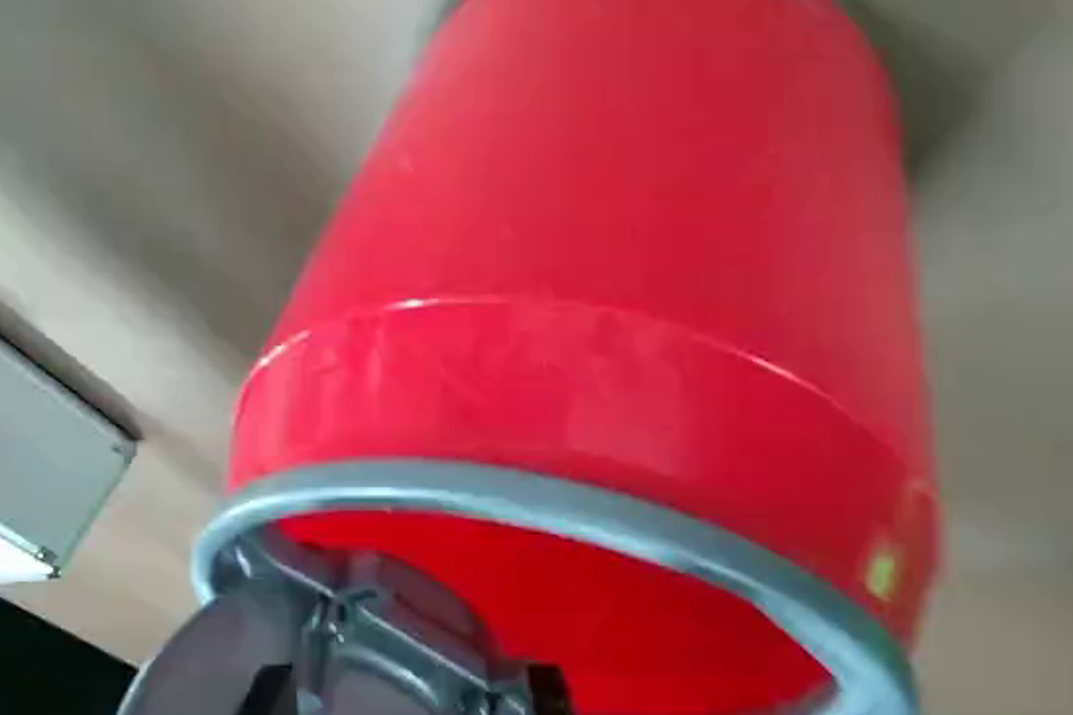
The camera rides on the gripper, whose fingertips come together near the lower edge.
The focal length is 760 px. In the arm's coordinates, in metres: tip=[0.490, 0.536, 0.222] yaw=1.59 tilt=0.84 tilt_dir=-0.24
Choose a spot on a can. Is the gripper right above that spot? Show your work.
Can: at (612, 344)
Going straight down, the gripper lands at: (593, 119)
Error right in the image: about 0.023 m
Error up in the image: about 0.064 m, after correcting for the viewing angle (in raw pixels, the point is below the landing spot)
Image right, in the arm's axes = (cos(yaw), sin(yaw)) = (cos(1.59), sin(1.59)) = (-0.019, 1.000)
Image up, in the arm's axes = (-sin(yaw), cos(yaw)) = (-1.000, -0.019)
Move = error right * image right + error up * image up = 0.023 * (-0.019, 1.000) + 0.064 * (-1.000, -0.019) = (-0.064, 0.022) m
Goal = tip + move = (0.490, 0.536) + (-0.064, 0.022) = (0.426, 0.558) m
Length of the move = sqrt((-0.064)^2 + 0.022^2) = 0.068 m
Lined up (within 0.02 m)? 0.068 >= 0.02, so no
